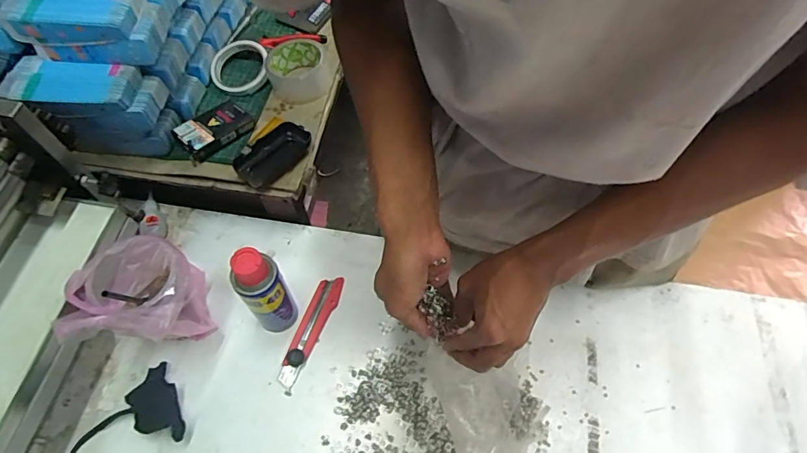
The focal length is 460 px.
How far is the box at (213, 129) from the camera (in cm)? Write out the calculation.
Endpoints: (184, 148), (244, 109)
Real span ≈ 10.0 cm
Span in the image = √((244 - 184)² + (148 - 109)²) = 72 px
Depth = focal length × real span / span in the image = 460 × 10.0 / 72 = 63.9 cm
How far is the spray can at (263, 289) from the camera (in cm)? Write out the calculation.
Endpoints: (240, 248), (283, 331)
Real span ≈ 11.2 cm
Span in the image = √((283 - 240)² + (331 - 248)²) = 93 px
Depth = focal length × real span / span in the image = 460 × 11.2 / 93 = 55.4 cm
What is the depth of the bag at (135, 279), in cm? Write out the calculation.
Endpoints: (53, 328), (217, 325)
Real span ≈ 19.2 cm
Span in the image = √((217 - 53)² + (328 - 325)²) = 164 px
Depth = focal length × real span / span in the image = 460 × 19.2 / 164 = 53.9 cm
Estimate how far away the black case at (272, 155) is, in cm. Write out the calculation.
Endpoints: (241, 179), (307, 131)
Real span ≈ 11.2 cm
Span in the image = √((307 - 241)² + (179 - 131)²) = 82 px
Depth = focal length × real span / span in the image = 460 × 11.2 / 82 = 62.8 cm
